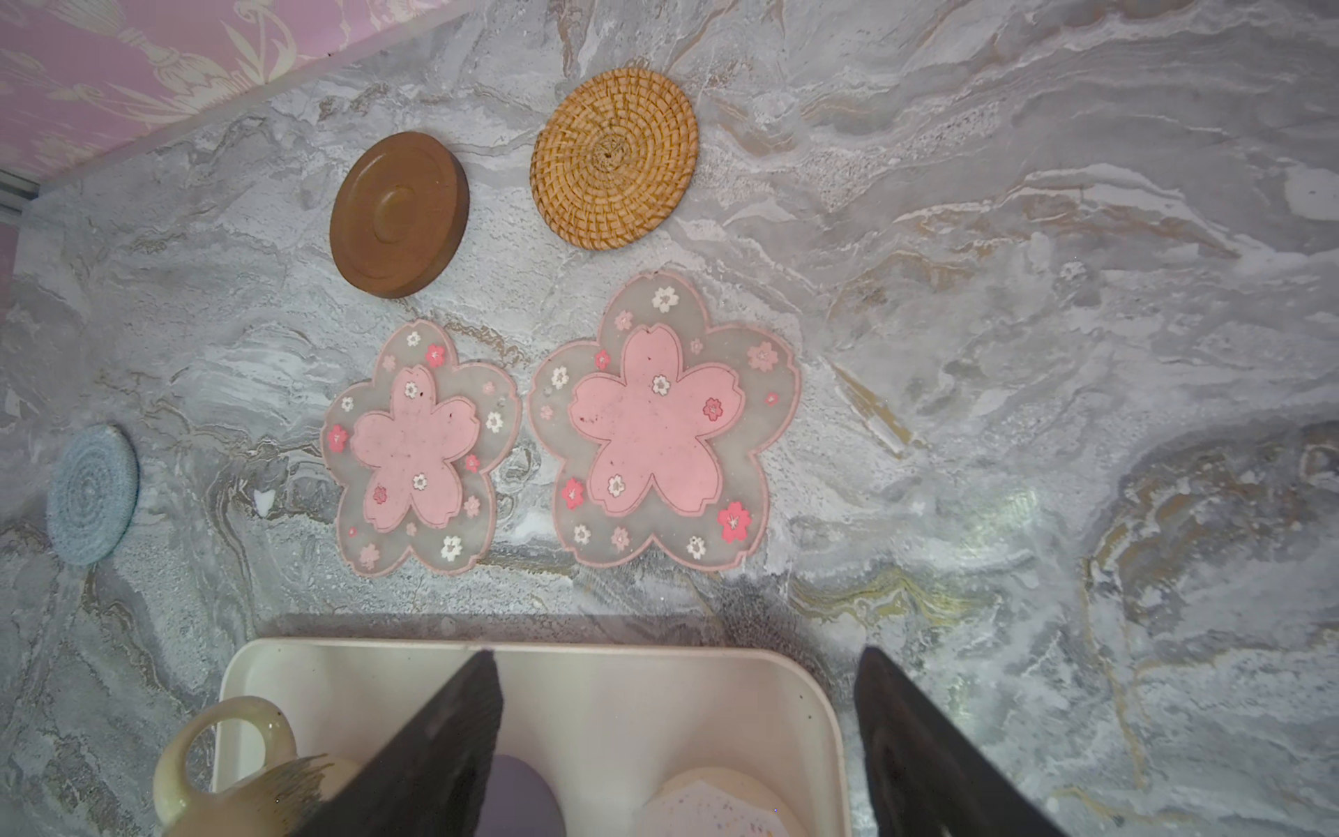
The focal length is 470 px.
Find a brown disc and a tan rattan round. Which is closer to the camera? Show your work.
Brown disc: pixel (402, 201), depth ≈ 32.6 cm
Tan rattan round: pixel (616, 146), depth ≈ 28.3 cm
Depths: 28.3 < 32.6
Closer: tan rattan round
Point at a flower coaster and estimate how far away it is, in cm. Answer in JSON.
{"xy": [662, 402], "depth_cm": 25.5}
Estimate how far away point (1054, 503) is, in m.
0.199
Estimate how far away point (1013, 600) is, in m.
0.199
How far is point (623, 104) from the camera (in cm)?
28.5
